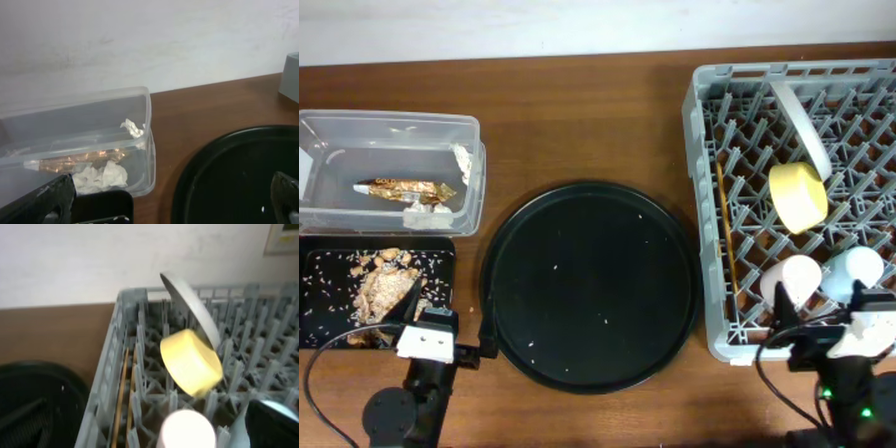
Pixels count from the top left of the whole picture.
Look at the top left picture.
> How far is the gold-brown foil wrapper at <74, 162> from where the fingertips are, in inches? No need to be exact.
11
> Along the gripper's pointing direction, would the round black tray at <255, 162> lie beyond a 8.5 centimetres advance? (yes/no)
Yes
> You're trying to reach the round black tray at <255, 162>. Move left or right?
right
